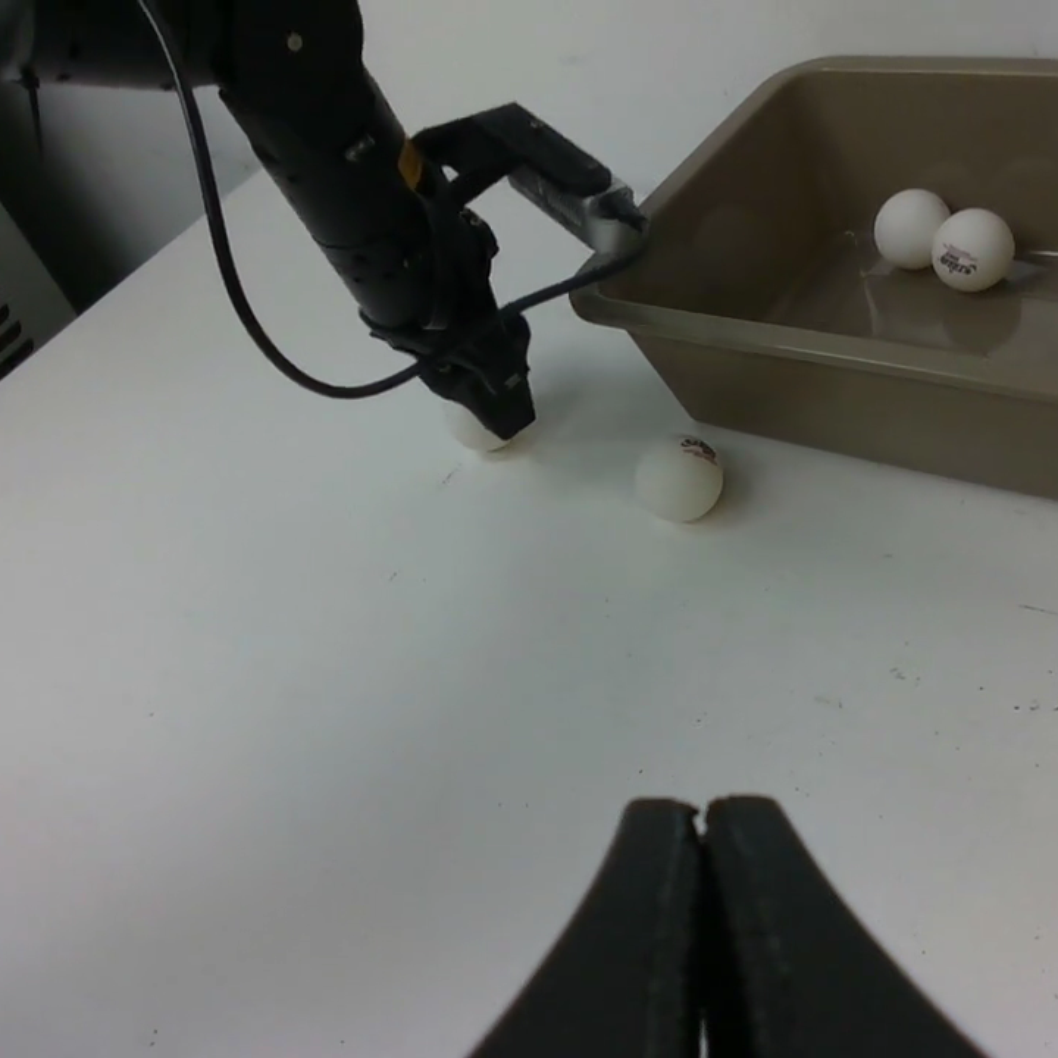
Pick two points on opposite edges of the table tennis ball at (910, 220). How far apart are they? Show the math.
Actual size ≈ 4.0 cm
Opposite edges: (893, 263), (923, 190)
Size in the image = √((923 − 893)² + (263 − 190)²) = 79 px
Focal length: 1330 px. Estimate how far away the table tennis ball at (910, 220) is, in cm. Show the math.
Distance = focal length × actual size ÷ size in the image = 1330 × 4.0 ÷ 79 = 67.3 cm
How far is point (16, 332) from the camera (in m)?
1.093
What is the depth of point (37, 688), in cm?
67.0
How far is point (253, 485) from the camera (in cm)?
74.3
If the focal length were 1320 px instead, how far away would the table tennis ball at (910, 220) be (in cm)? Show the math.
Distance = focal length × actual size ÷ size in the image = 1320 × 4.0 ÷ 79 = 66.8 cm
